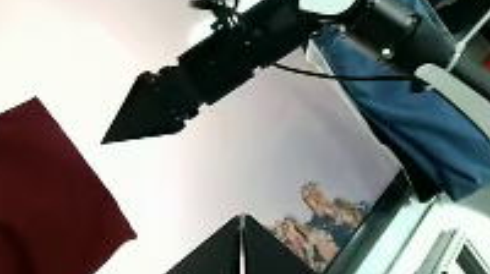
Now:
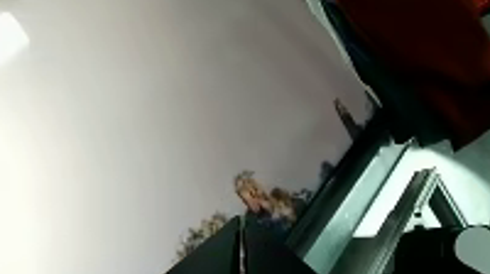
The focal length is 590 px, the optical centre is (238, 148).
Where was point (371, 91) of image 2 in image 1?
[389, 152]
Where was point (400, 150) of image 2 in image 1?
[424, 208]
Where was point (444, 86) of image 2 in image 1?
[458, 143]
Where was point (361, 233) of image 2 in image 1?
out of view
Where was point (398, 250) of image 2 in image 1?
out of view
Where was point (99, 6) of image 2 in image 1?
[121, 83]
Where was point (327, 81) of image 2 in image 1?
[343, 144]
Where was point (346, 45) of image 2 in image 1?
[360, 109]
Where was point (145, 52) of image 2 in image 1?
hidden
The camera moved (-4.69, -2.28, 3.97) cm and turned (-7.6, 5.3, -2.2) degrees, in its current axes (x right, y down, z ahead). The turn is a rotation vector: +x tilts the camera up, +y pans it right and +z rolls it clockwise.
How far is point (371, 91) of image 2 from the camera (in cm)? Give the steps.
In image 1: (389, 152)
Lens distortion: small
Corrected for the turn = (389, 152) rotated by (7.6, -5.3, 2.2) degrees = (334, 79)
Parallax in x = 334 - 371 = -37 px
Pixels from centre = 334 - 238 = 96 px
Depth = (focal length · move right - pixels from centre · move ahead) / parallax = (590 · (-4.69) - 96 · 3.97) / (-37) = (-2767.1 - 381.12) / (-37) = -3148.22 / (-37) = 85.1 cm
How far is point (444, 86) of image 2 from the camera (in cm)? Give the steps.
In image 1: (458, 143)
Lens distortion: small
Corrected for the turn = (458, 143) rotated by (7.6, -5.3, 2.2) degrees = (401, 73)
Parallax in x = 401 - 444 = -43 px
Pixels from centre = 401 - 238 = 163 px
Depth = (focal length · move right - pixels from centre · move ahead) / parallax = (590 · (-4.69) - 163 · 3.97) / (-43) = (-2767.1 - 647.11) / (-43) = -3414.21 / (-43) = 79.4 cm
